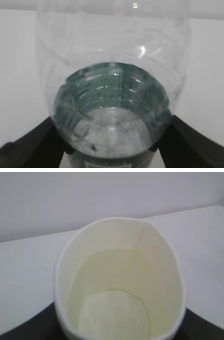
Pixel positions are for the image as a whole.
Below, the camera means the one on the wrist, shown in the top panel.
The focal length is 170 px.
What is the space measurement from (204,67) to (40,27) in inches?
10.93

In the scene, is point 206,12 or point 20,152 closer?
point 20,152

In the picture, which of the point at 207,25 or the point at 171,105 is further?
the point at 207,25

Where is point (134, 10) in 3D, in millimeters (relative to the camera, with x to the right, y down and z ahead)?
(49, -154, 358)

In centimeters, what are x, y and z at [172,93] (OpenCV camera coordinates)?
(7.1, 1.2, 20.4)

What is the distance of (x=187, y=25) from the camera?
0.320 m

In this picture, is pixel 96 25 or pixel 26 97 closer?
pixel 26 97

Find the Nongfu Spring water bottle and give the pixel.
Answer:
(112,105)

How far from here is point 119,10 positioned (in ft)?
1.177

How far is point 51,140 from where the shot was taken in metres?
0.090

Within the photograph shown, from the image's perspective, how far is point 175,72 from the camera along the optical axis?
9.01 inches

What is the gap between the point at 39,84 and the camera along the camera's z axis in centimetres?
21.3

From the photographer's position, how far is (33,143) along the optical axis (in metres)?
0.076

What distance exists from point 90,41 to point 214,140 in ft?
0.696

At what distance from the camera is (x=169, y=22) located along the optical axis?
32.8 centimetres

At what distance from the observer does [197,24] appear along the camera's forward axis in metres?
0.322

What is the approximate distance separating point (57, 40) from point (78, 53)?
2.08 inches

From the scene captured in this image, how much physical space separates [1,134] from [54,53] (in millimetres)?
131
